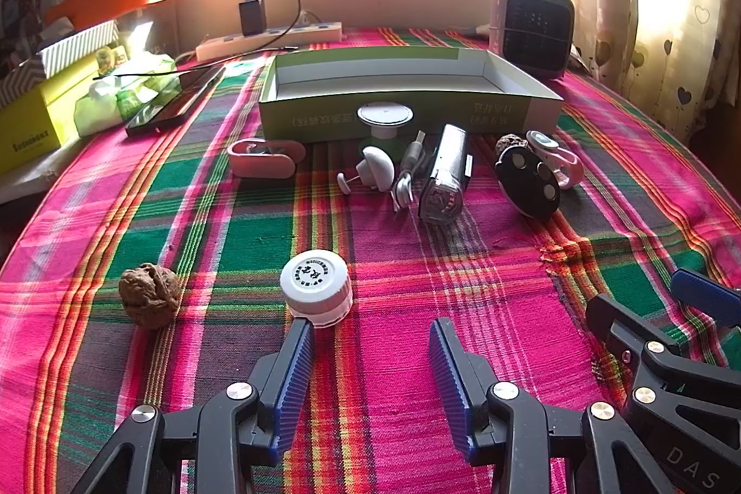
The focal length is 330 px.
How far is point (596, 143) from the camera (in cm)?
25.4
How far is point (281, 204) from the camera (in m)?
0.18
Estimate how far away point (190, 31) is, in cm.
53.6
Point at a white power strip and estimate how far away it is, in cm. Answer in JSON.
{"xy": [224, 47], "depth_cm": 45.3}
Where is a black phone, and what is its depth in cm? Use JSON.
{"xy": [170, 108], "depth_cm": 28.3}
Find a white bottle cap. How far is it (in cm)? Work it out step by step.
Location: (313, 281)
Edge pixels: (308, 251), (324, 327)
Apparent size = √((324 − 308)² + (327 − 251)²) = 78 px
Real size ≈ 3.1 cm
Depth = focal length × real size ÷ apparent size = 330 × 3.1 ÷ 78 = 13.1 cm
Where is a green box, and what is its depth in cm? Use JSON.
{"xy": [305, 88], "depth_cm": 30.5}
